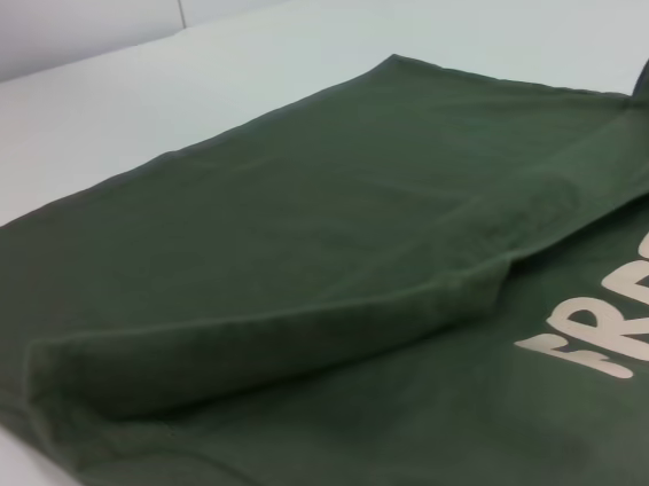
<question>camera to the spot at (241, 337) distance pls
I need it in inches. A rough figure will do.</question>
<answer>11 inches.</answer>
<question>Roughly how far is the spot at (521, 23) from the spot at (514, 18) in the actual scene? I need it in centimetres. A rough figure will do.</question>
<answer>3 centimetres.</answer>
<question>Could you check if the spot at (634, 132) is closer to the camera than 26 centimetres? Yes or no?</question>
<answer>No.</answer>
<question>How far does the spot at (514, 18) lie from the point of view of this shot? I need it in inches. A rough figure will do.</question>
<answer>32 inches.</answer>
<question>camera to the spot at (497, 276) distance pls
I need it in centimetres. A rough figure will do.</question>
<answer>34 centimetres.</answer>
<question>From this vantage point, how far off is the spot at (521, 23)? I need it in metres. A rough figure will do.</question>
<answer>0.80 metres.</answer>
